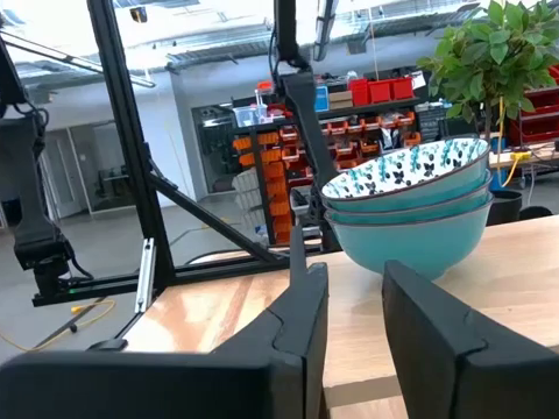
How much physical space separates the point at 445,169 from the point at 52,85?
578.5cm

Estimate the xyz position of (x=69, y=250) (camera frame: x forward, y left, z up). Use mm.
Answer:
(887, 470, -93)

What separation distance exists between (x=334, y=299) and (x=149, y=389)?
0.803 ft

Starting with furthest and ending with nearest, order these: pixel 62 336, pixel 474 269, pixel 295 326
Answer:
pixel 62 336 → pixel 474 269 → pixel 295 326

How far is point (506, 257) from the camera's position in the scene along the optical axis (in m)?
0.279

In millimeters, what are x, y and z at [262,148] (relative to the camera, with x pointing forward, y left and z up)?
(2941, 123, 472)

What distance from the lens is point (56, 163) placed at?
5.134 metres

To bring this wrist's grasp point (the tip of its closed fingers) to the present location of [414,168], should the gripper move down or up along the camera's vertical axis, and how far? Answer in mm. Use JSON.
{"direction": "up", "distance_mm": 55}

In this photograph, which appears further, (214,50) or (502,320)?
(214,50)

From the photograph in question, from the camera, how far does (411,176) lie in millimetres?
312

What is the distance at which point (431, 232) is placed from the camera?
8.82 inches

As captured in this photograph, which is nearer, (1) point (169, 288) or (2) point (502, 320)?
(2) point (502, 320)

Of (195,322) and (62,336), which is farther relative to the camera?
(62,336)

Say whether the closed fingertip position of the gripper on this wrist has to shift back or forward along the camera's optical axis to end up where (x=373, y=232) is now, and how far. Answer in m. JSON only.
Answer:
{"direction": "forward", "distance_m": 0.129}

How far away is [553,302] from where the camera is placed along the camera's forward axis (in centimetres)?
20.7

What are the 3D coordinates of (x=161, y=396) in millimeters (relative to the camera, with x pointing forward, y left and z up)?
(35, 11, -17)

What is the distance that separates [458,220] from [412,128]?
253.6 cm

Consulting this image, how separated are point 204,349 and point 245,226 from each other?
2786 mm

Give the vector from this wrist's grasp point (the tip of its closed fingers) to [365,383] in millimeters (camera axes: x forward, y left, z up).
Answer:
(69, -20, -64)

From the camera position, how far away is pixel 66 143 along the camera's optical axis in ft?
16.798

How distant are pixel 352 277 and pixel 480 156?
135 millimetres

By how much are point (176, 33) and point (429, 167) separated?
526.1 cm

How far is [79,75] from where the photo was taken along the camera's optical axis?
4995 millimetres

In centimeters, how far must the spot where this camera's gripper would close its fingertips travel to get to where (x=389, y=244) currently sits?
13.7

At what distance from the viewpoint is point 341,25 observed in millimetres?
4796

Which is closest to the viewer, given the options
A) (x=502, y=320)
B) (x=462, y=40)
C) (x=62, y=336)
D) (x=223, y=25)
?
(x=502, y=320)

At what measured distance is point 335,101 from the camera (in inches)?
101.65
